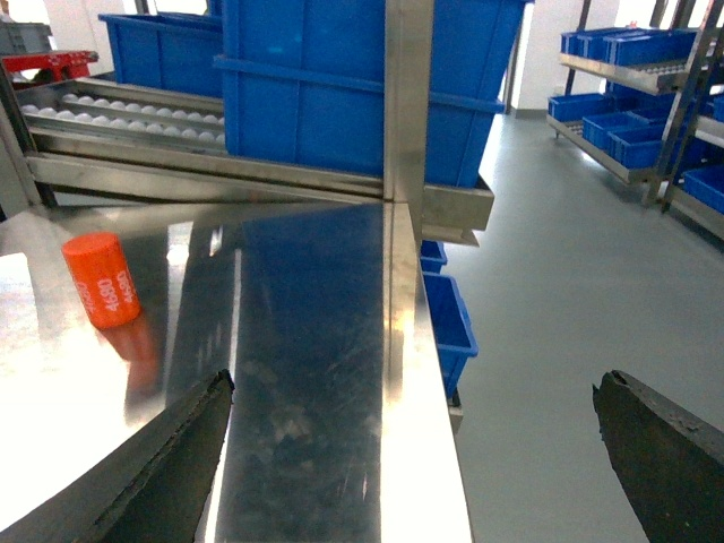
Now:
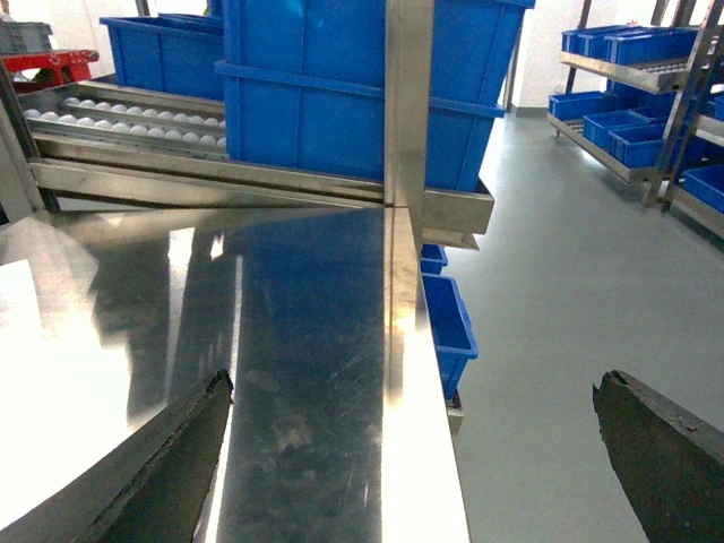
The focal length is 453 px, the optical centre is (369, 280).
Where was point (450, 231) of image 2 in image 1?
[450, 227]
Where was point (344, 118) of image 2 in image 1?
[343, 113]
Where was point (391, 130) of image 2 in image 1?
[391, 125]
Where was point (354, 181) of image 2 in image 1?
[353, 177]
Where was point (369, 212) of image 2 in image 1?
[368, 207]
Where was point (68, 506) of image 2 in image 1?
on the gripper
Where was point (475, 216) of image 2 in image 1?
[475, 212]
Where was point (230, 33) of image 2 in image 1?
[228, 27]
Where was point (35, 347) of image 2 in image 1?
[30, 339]
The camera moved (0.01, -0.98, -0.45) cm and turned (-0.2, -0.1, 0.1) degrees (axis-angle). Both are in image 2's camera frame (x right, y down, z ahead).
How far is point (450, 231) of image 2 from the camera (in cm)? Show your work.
In image 1: (450, 227)
Lens distortion: small
Without the rotation = (450, 227) rotated by (0.2, 0.1, -0.1) degrees = (451, 225)
Disparity in y = 225 - 231 = -6 px, too small to triangulate
Depth by eye ≈ 82.2 cm
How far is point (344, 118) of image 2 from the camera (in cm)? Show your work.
In image 1: (343, 113)
Lens distortion: small
Without the rotation = (343, 113) rotated by (0.2, 0.1, -0.1) degrees = (343, 111)
Disparity in y = 111 - 118 = -7 px, too small to triangulate
Depth by eye ≈ 75.9 cm
